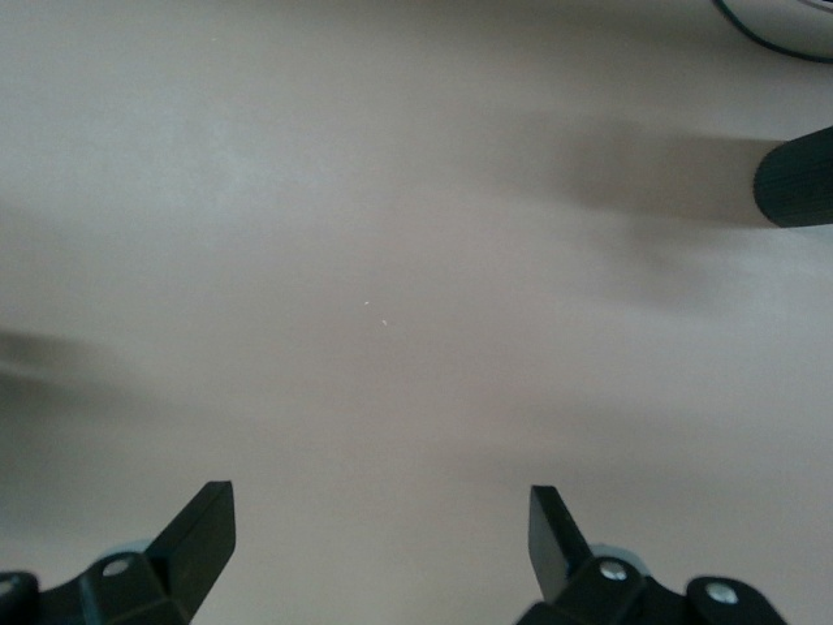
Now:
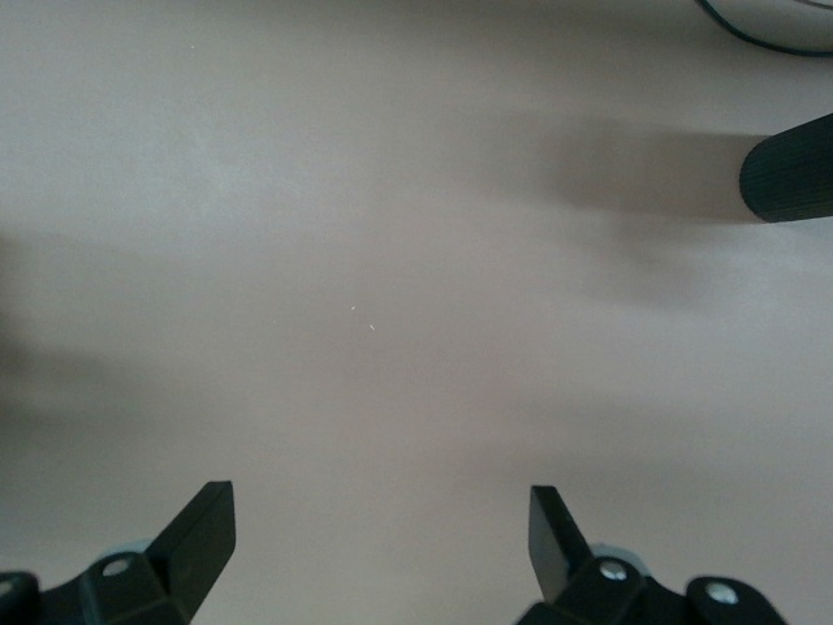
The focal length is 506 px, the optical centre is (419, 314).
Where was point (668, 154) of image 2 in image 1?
[683, 157]
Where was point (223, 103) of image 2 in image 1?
[242, 96]
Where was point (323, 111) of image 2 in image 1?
[341, 106]
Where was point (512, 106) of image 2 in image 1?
[529, 105]
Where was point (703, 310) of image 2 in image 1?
[713, 313]
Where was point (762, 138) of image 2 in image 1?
[778, 143]
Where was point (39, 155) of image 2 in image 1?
[59, 144]
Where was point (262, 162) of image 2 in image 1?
[279, 155]
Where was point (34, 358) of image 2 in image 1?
[49, 345]
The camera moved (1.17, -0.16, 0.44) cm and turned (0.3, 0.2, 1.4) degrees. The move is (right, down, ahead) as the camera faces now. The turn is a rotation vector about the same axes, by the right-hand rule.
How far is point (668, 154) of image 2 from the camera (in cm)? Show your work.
Same point in image 1: (683, 157)
Lens distortion: small
Corrected for the turn = (683, 157) rotated by (-0.3, -0.2, -1.4) degrees = (676, 154)
Shift in x = 676 - 668 = 8 px, too small to triangulate
Depth by eye: about 54.9 cm
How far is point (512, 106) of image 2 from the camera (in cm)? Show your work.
Same point in image 1: (529, 105)
Lens distortion: small
Corrected for the turn = (529, 105) rotated by (-0.3, -0.2, -1.4) degrees = (522, 106)
Shift in x = 522 - 512 = 10 px
Pixels from centre = 522 - 419 = 103 px
Depth = (focal length * move right - pixels from centre * move ahead) / shift = (506 * 1.17 - 103 * 0.44) / 10 = (592.02 - 45.32) / 10 = 546.7 / 10 = 54.7 cm
